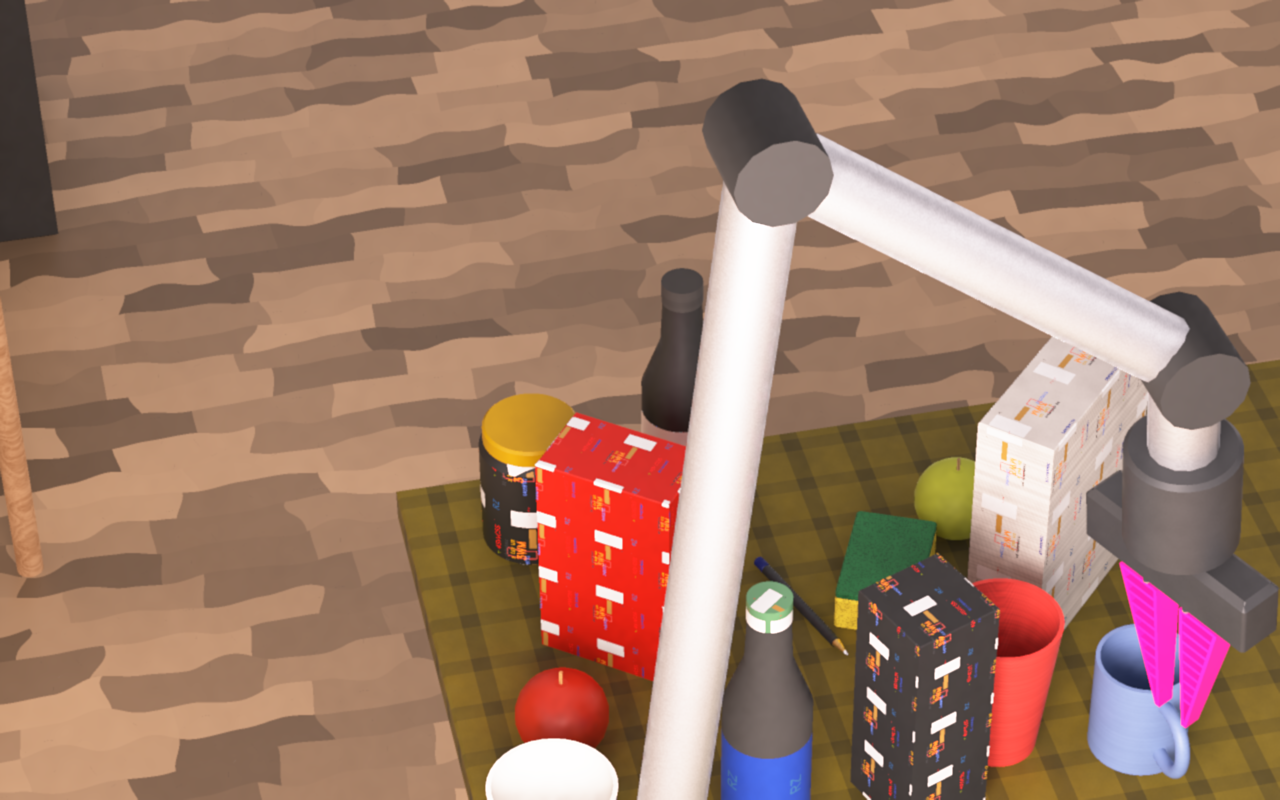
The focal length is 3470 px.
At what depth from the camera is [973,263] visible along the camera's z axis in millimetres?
1901

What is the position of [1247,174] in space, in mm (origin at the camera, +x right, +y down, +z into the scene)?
(744, -276, 4257)

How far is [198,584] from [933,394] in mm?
861

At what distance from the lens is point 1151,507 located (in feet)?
6.727

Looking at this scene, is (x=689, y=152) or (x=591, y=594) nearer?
(x=591, y=594)

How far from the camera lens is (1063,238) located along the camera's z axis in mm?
4160

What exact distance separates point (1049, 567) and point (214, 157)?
2.074 m

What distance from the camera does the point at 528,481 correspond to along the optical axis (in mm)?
2522

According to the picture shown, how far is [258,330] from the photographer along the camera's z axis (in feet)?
13.248

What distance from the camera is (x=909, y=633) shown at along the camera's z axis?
2.261m

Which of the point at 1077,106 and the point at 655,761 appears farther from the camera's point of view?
the point at 1077,106

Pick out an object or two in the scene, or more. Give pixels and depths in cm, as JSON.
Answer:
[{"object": "box", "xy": [1050, 472], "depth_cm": 237.5}, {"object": "bottle", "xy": [767, 707], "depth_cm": 224.6}]

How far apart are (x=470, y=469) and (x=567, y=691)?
146.2 centimetres

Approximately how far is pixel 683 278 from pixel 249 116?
1.988 m

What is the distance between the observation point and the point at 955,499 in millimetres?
2562

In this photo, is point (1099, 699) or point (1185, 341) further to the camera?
point (1099, 699)

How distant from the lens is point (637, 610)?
8.034ft

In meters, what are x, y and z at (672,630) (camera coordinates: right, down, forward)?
(0.019, 0.136, 2.043)
